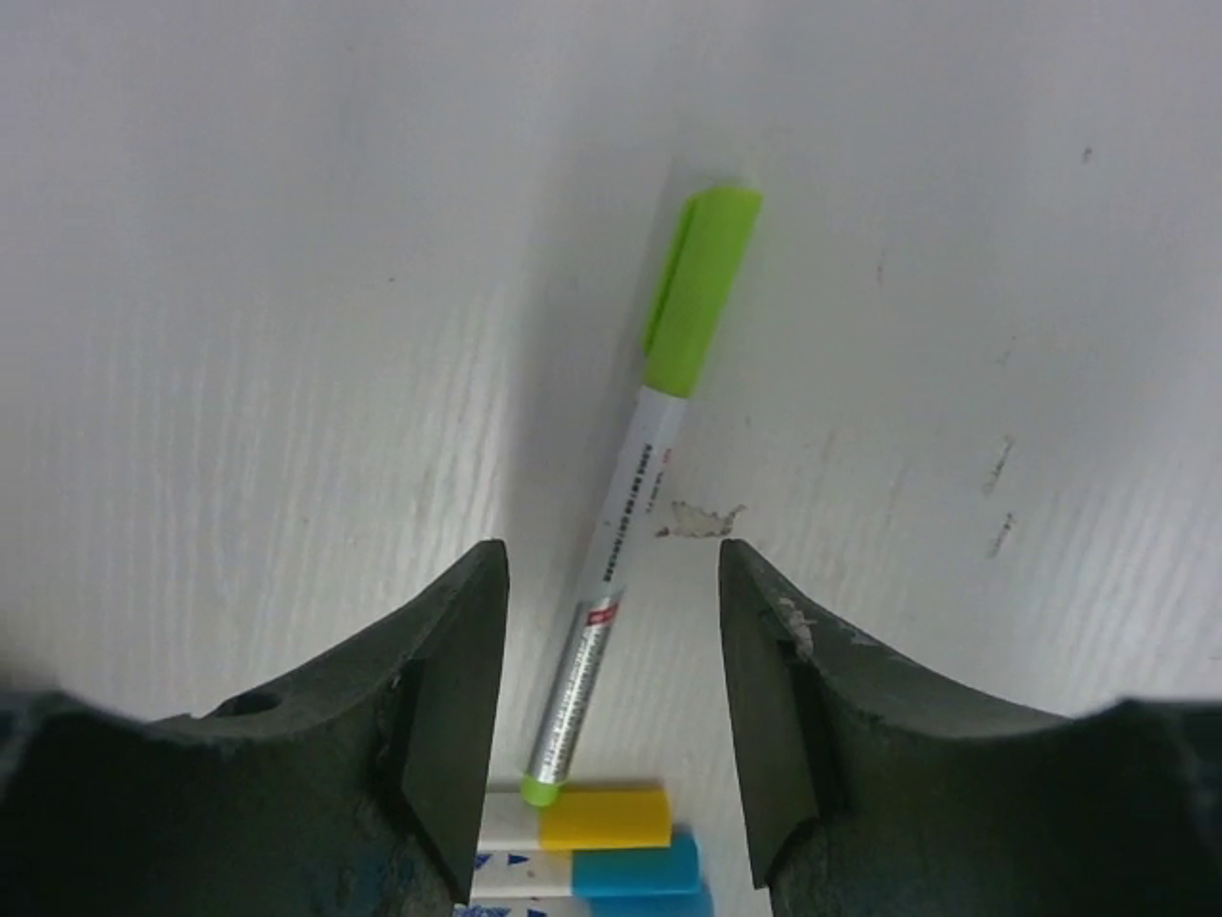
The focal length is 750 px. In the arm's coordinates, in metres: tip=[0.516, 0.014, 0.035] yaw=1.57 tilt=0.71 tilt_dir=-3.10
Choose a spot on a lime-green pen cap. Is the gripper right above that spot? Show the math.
Lime-green pen cap: at (718, 214)
Where the gripper would land: (612, 539)
Gap right in the image ≈ 0.022 m
Gap up in the image ≈ 0.066 m
Image right, in the arm's axes = (cos(yaw), sin(yaw)) = (cos(1.57), sin(1.57)) = (0.001, 1.000)
Image up, in the arm's axes = (-sin(yaw), cos(yaw)) = (-1.000, 0.001)
Move = gap right × image right + gap up × image up = 0.022 × (0.001, 1.000) + 0.066 × (-1.000, 0.001) = (-0.066, 0.022) m
New position = tip + move = (0.516, 0.014) + (-0.066, 0.022) = (0.450, 0.036) m
Distance to move = √((-0.066)² + 0.022²) = 0.070 m
Lined up (within 0.02 m)? 0.070 ≥ 0.02, so no
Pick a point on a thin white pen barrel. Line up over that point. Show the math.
Thin white pen barrel: at (659, 411)
Where the gripper would land: (612, 539)
Gap right in the image ≈ 0.010 m
Gap up in the image ≈ 0.028 m
Image right, in the arm's axes = (cos(yaw), sin(yaw)) = (cos(1.57), sin(1.57)) = (0.001, 1.000)
Image up, in the arm's axes = (-sin(yaw), cos(yaw)) = (-1.000, 0.001)
Move = gap right × image right + gap up × image up = 0.010 × (0.001, 1.000) + 0.028 × (-1.000, 0.001) = (-0.028, 0.010) m
New position = tip + move = (0.516, 0.014) + (-0.028, 0.010) = (0.488, 0.024) m
Distance to move = √((-0.028)² + 0.010²) = 0.030 m
Already lined up (within 0.02 m)? 0.030 ≥ 0.02, so no
